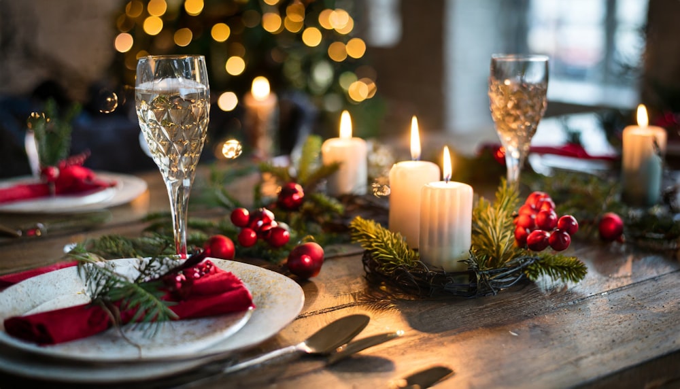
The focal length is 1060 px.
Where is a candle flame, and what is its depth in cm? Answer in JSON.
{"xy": [415, 139], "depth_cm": 116.5}
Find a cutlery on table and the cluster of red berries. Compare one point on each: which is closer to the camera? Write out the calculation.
Cutlery on table: pixel (311, 343), depth ~ 91.7 cm
Cluster of red berries: pixel (542, 224), depth ~ 110.6 cm
Compare the depths: 91.7 < 110.6
Closer: cutlery on table
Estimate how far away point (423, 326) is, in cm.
96.4
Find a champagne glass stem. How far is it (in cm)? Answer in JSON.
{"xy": [179, 213], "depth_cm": 104.7}
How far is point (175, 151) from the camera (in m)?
1.04
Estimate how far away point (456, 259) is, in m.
1.05
